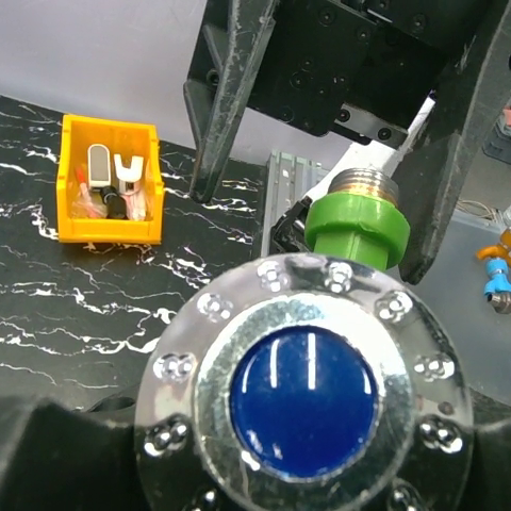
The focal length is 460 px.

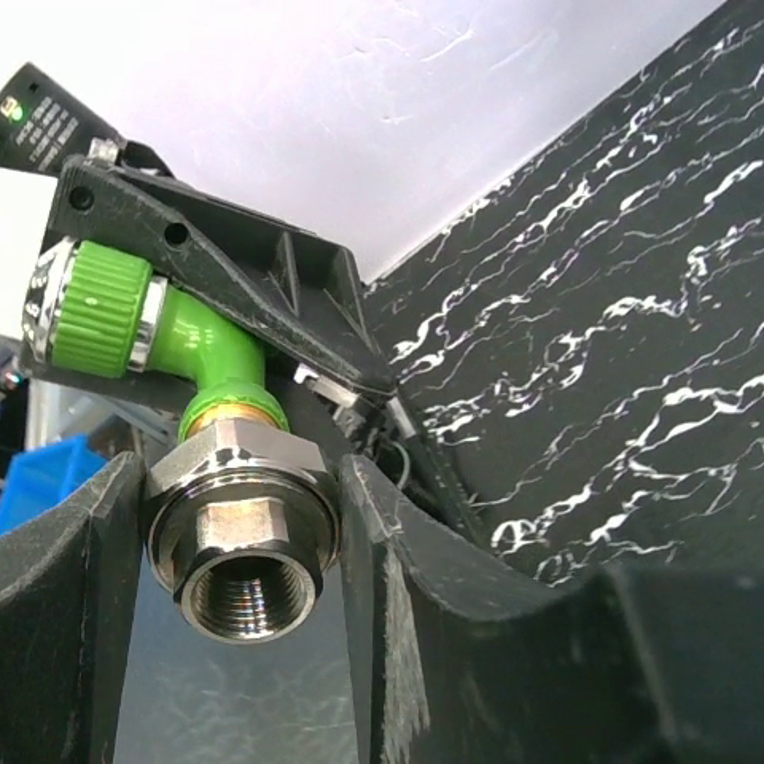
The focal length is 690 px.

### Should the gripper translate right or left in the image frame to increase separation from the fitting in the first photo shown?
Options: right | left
left

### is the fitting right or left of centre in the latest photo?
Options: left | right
left

